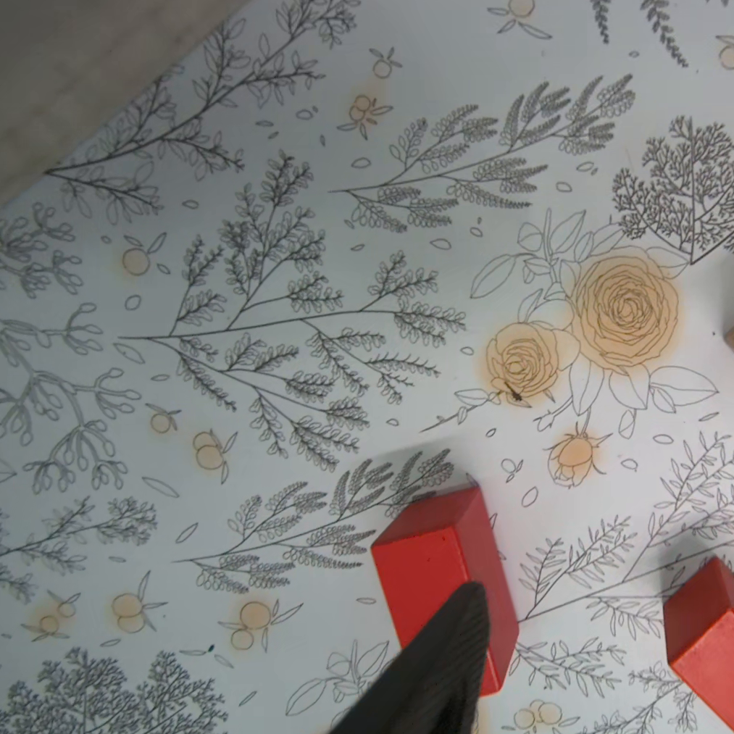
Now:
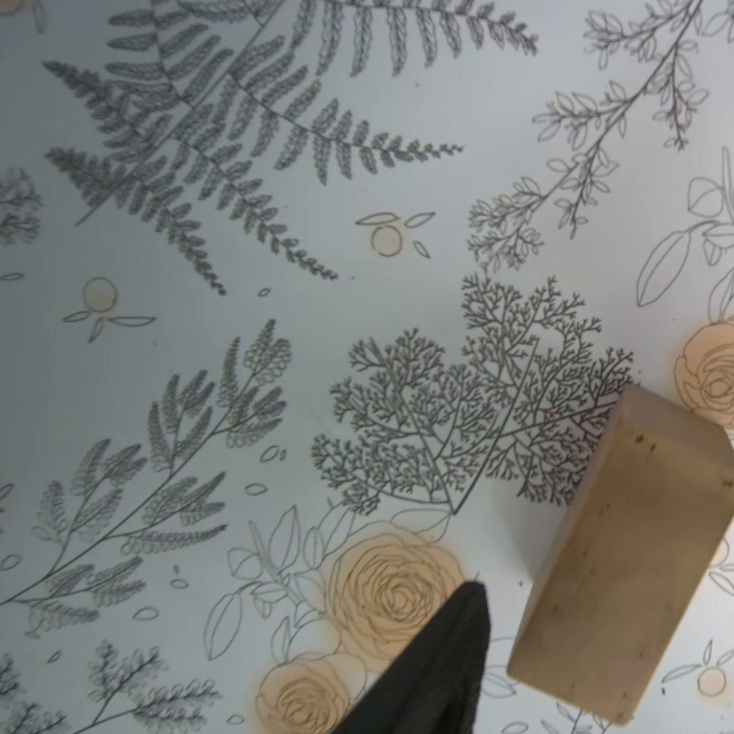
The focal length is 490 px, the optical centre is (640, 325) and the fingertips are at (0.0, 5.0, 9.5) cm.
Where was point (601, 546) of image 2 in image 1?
out of view
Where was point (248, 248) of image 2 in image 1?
[638, 19]
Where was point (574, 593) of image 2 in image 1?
out of view
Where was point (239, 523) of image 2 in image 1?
[540, 206]
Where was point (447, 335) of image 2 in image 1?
out of view
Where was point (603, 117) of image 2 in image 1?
out of view
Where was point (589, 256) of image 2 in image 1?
out of view
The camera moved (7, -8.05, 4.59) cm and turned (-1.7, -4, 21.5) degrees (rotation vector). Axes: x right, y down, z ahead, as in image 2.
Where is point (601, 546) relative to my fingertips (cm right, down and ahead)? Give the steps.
In image 1: out of view, so can't triangulate
Estimated depth ≈ 10.2 cm
Right of the camera ≈ -0.8 cm
Down from the camera ≈ 4.3 cm
From the fingertips = (right, down, depth) - fingertips = (-0.8, 4.3, 10.2) - (0.0, 5.0, 9.5) = (-0.8, -0.7, 0.7) cm
Between the fingers? maybe
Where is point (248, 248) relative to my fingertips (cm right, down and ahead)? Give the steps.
In image 1: (638, 19)
Lens distortion: small
Without the rotation = (638, 19) rotated by (1.7, 4, -21.5) degrees = (555, 17)
Disparity in x = 555 - 248 = 307 px
Pixels from centre = 555 - 640 = -85 px
Depth = (focal length · move right - pixels from centre · move ahead) / disparity = (490 · 7 - (-85) · 4.59) / 307 = (3430 - (-390.15)) / 307 = 3820.15 / 307 = 12.4 cm
Right of the camera = (x - centre x) · depth / focal length = (248 - 640) · 12.4 / 490 = -9.9 cm
Down from the camera = (y - centre y) · depth / focal length = (248 - 325) · 12.4 / 490 = -1.9 cm
From the fingertips = (right, down, depth) - fingertips = (-9.9, -1.9, 12.4) - (0.0, 5.0, 9.5) = (-9.9, -6.9, 2.9) cm
Between the fingers? no
